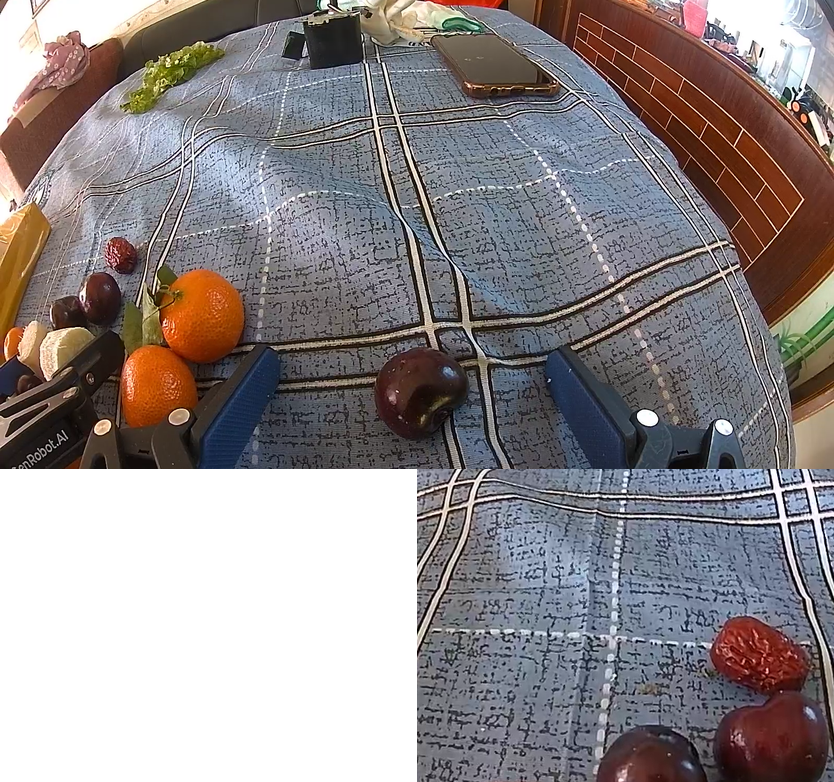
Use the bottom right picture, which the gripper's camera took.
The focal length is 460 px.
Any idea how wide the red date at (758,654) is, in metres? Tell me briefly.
A grasp on the red date at (758,654) requires a jaw opening of about 0.019 metres.
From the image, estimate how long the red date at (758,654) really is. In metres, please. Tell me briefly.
Along its longest axis, the red date at (758,654) measures 0.030 metres.
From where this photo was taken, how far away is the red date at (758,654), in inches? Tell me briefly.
In camera coordinates, the red date at (758,654) has a depth of 5.0 inches.
